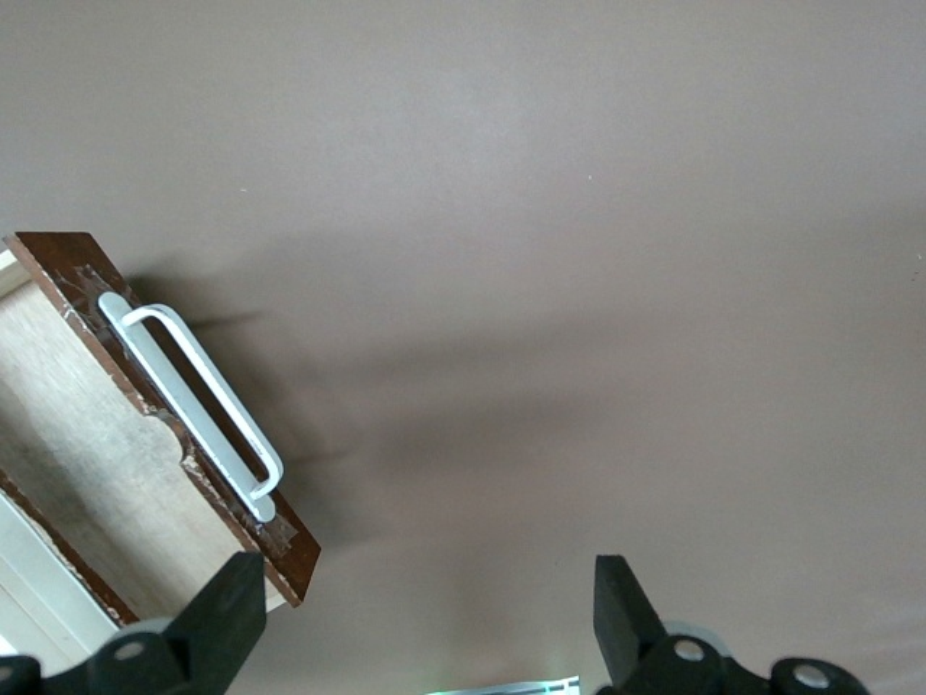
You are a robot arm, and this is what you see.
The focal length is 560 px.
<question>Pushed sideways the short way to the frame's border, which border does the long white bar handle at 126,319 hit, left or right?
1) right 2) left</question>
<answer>2</answer>
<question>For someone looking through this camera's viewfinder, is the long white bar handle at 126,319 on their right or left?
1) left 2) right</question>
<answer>1</answer>
